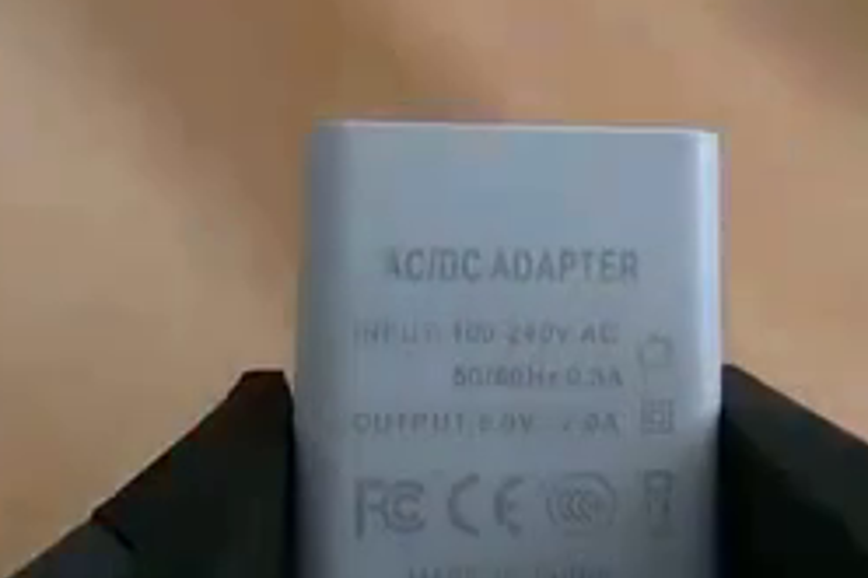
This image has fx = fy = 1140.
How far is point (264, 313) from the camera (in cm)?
15.6
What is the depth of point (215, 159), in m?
0.157
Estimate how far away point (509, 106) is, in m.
0.167
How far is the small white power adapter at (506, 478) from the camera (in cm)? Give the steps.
Real size ≈ 3.3 cm
Edge pixels: (299, 478), (712, 478)
Size in pixels = 712 - 299 = 413 px
Depth = focal length × real size / size in pixels = 1140 × 3.3 / 413 = 9.1 cm
